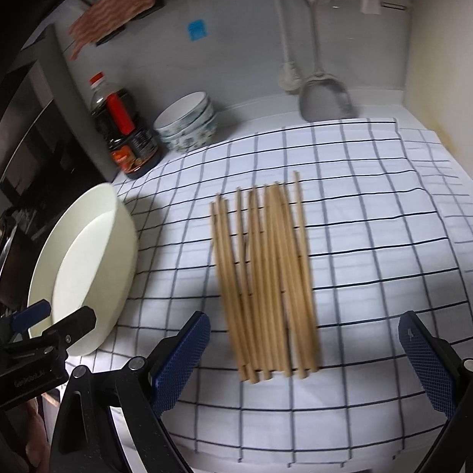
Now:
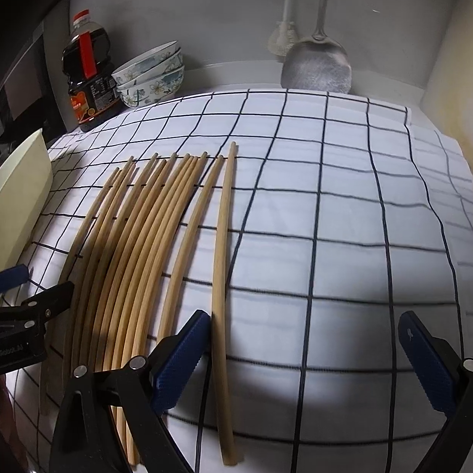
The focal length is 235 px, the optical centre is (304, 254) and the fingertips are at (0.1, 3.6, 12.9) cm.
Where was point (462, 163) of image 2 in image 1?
[441, 149]
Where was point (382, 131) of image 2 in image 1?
[383, 141]
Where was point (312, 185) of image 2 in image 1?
[352, 191]
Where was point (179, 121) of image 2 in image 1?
[239, 160]
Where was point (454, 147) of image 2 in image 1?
[433, 138]
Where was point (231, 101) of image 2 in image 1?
[275, 139]
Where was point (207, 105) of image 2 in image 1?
[256, 144]
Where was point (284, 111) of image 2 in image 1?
[316, 140]
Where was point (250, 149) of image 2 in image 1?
[306, 174]
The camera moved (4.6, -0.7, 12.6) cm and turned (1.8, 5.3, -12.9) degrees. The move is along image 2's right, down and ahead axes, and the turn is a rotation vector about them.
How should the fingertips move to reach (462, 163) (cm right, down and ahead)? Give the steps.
Match in image 1: (441, 149)
Lens distortion: too large to triangulate
Estimated depth ≈ 21.1 cm
Right of the camera ≈ 18.3 cm
Down from the camera ≈ -10.5 cm
Offset = (right, down, depth) - fingertips = (18.3, -10.5, 21.1) - (0.1, 3.6, 12.9) = (18.2, -14.1, 8.2) cm
If I closed now, would that point be between the fingertips? no
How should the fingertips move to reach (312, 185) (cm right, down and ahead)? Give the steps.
Match in image 1: (352, 191)
Lens distortion: too large to triangulate
Estimated depth ≈ 17.0 cm
Right of the camera = (x - centre x) × depth / focal length = (312 - 304) × 17.0 / 235 = 0.6 cm
Down from the camera = (y - centre y) × depth / focal length = (185 - 254) × 17.0 / 235 = -5.0 cm
Offset = (right, down, depth) - fingertips = (0.6, -5.0, 17.0) - (0.1, 3.6, 12.9) = (0.5, -8.6, 4.1) cm
If I closed now, would that point be between the fingertips? no
